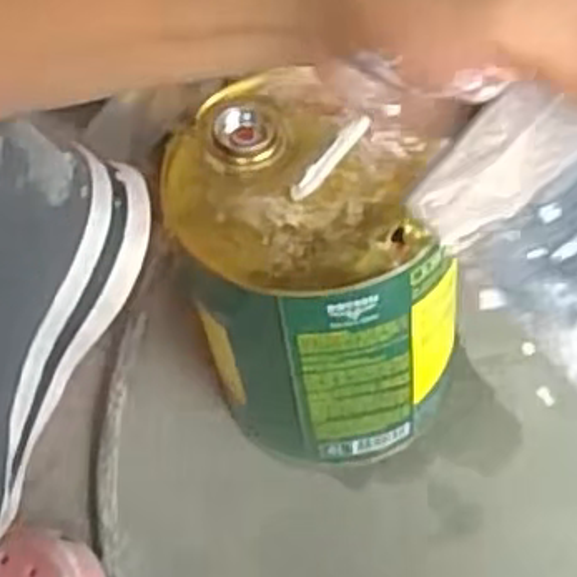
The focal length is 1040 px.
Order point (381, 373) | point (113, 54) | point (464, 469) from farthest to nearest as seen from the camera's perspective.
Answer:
1. point (464, 469)
2. point (381, 373)
3. point (113, 54)

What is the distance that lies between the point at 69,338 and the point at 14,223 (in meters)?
0.068

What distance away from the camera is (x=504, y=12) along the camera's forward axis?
223 mm

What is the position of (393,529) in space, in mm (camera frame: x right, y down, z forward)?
(67, 154, 671)

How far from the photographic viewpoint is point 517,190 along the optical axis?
10.09 inches

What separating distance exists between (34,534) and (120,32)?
0.426 m

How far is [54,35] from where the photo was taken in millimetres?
291

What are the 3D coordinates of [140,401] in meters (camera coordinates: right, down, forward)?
(-0.103, 0.079, 0.742)

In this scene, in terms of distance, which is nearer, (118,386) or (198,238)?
(198,238)

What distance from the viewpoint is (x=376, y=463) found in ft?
2.329

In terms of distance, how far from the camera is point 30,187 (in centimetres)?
37.8

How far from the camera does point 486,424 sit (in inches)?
28.12

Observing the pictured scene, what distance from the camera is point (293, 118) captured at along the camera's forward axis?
602mm

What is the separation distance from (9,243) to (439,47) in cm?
19.9

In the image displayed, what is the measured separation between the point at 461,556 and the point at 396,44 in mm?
487

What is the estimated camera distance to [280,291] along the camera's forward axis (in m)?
0.534

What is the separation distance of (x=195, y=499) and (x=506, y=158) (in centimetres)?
49.0

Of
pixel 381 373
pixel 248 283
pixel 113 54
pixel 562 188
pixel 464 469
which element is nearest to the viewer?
pixel 562 188

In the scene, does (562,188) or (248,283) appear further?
(248,283)

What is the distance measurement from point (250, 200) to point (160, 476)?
23.6 cm

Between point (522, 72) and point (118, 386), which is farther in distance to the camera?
point (118, 386)

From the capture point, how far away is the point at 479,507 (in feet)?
2.196

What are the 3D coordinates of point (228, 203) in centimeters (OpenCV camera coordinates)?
(-3.2, -4.6, 56.2)
